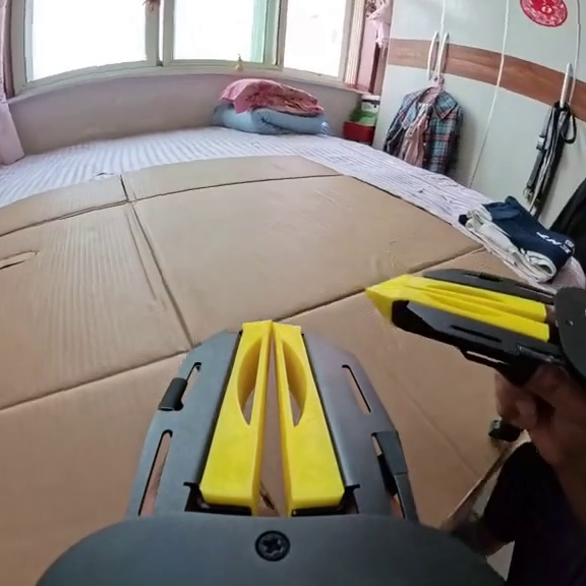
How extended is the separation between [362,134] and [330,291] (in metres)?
2.841

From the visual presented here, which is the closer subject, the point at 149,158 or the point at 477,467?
the point at 477,467

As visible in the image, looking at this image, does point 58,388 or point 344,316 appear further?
point 344,316

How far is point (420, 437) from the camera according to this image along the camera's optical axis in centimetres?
23.9

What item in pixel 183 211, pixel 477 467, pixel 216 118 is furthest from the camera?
pixel 216 118

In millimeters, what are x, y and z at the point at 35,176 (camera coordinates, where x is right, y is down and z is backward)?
(-1132, -567, -902)

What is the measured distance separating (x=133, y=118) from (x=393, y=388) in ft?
7.670

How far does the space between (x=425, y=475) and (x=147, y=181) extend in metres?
0.937

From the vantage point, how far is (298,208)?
684mm

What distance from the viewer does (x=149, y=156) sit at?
114.3cm

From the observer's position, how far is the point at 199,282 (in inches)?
15.88

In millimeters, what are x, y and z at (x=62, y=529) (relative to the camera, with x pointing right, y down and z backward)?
(-181, 185, -127)

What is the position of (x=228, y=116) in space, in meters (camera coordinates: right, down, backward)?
(-0.434, -1.285, -1.836)

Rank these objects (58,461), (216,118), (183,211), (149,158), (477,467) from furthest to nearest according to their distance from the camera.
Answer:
1. (216,118)
2. (149,158)
3. (183,211)
4. (477,467)
5. (58,461)

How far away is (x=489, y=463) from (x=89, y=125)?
98.33 inches

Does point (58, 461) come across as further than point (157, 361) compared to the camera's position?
No

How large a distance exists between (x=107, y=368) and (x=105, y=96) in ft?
7.301

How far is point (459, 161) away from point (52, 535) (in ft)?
9.053

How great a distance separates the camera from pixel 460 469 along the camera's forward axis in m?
0.220

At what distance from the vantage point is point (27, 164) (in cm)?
111.0

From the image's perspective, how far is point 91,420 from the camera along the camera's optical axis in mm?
212

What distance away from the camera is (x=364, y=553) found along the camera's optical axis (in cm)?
4.1

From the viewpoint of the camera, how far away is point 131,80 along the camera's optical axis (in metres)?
1.540
